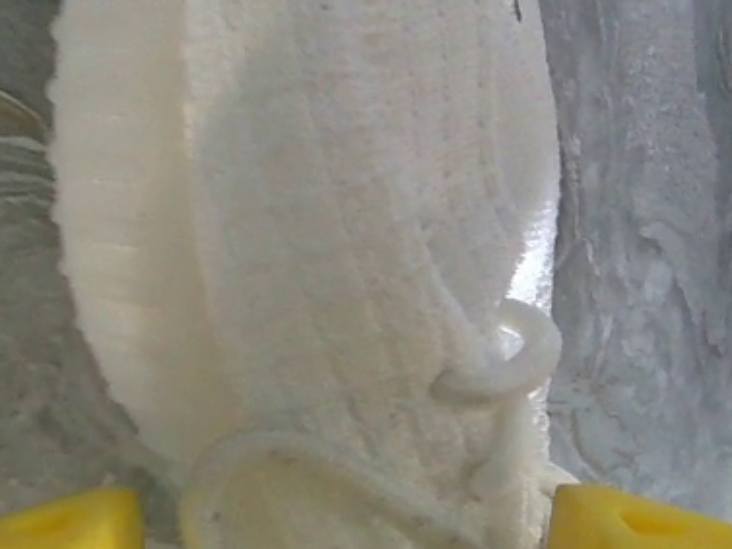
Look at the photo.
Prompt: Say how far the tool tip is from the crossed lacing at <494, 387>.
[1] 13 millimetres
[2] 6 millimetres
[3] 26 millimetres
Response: 3

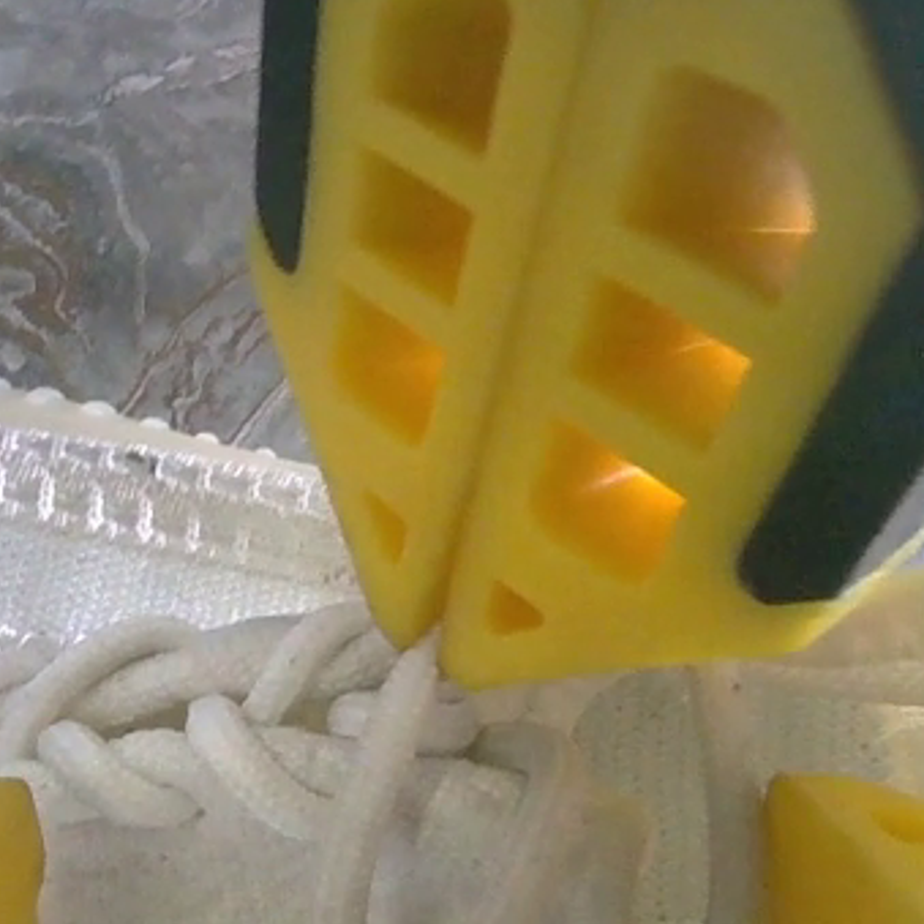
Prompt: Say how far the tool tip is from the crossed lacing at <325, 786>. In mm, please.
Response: 10 millimetres

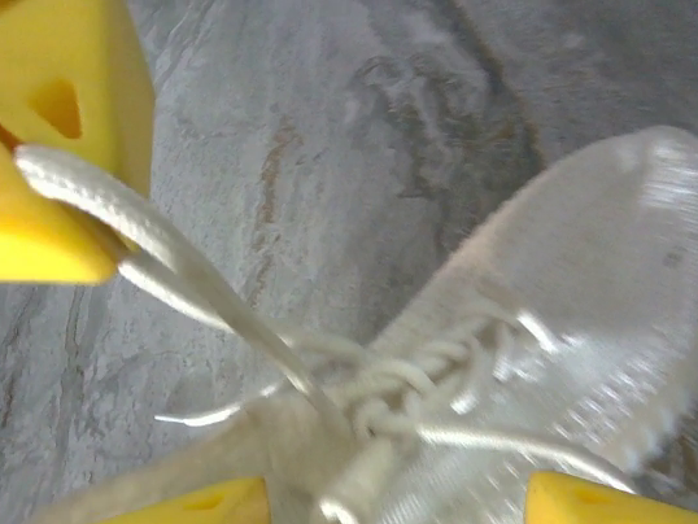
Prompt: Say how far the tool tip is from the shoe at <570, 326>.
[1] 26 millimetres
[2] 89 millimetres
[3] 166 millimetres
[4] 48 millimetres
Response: 2

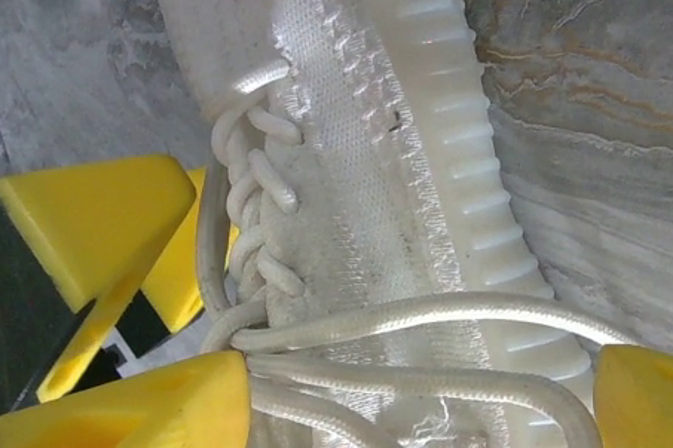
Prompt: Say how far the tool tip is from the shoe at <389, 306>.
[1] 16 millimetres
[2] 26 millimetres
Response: 2

